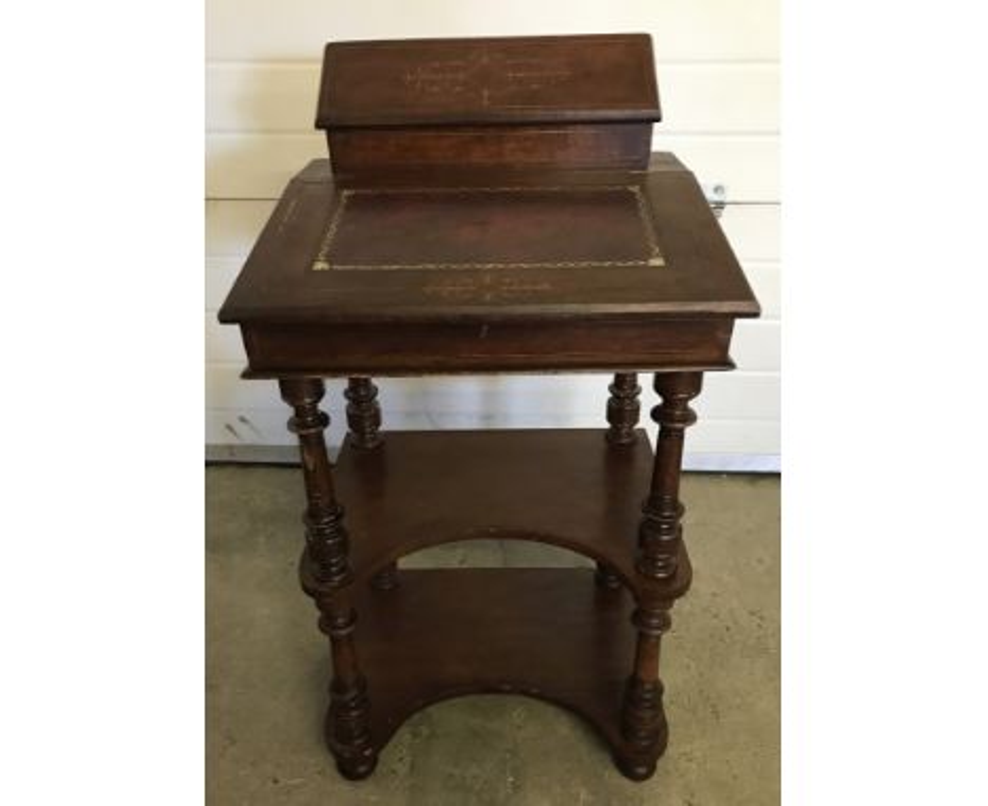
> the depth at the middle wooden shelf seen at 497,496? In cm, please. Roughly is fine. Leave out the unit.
171
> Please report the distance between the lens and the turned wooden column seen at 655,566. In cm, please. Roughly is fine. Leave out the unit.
153
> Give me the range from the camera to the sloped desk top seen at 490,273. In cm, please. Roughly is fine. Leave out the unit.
135
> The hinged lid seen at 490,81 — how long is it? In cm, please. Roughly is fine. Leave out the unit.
39
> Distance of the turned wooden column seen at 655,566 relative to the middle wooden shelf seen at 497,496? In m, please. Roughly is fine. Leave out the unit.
0.26
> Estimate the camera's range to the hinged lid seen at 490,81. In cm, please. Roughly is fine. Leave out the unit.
156
